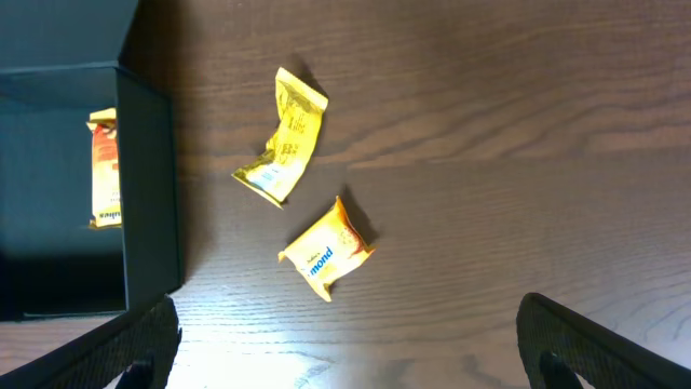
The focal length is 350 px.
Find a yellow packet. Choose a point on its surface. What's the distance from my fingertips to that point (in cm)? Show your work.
Where the fingertips would meet: pixel (341, 321), depth ~ 9.5 cm
Yellow packet: pixel (272, 173), depth ~ 29.4 cm
Ahead = object depth - fingertip depth = 29.4 - 9.5 = 19.9 cm
Right of the fingertips ~ -5.8 cm
Down from the fingertips ~ -5.1 cm
Distance = sqrt(ahead**2 + right**2 + down**2) = sqrt(19.9**2 + (-5.8)**2 + (-5.1)**2) = 21.3 cm
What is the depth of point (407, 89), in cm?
33.0
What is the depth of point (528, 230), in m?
0.327
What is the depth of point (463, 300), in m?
0.326
